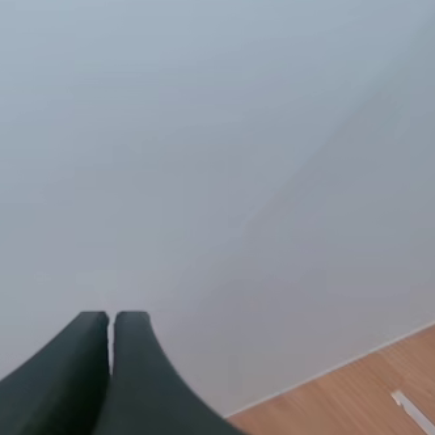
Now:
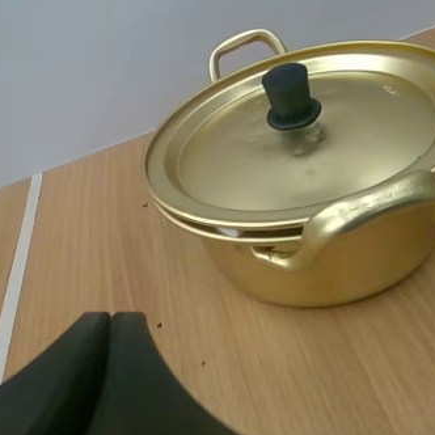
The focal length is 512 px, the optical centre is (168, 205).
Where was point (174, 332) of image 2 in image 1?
out of view
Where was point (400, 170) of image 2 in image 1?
out of view
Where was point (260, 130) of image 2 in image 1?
out of view
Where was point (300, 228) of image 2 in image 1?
out of view
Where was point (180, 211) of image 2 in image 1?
out of view
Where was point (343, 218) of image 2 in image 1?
out of view
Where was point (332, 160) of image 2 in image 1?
out of view
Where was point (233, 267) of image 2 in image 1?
out of view
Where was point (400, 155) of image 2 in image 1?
out of view
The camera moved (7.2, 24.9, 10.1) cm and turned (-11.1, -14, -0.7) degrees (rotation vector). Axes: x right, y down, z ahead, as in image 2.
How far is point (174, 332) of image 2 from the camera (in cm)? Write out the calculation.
Match in image 1: out of view, so can't triangulate
Depth by eye ≈ 28.1 cm
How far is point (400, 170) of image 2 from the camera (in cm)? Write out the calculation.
Match in image 1: out of view, so can't triangulate
Depth by eye ≈ 21.0 cm
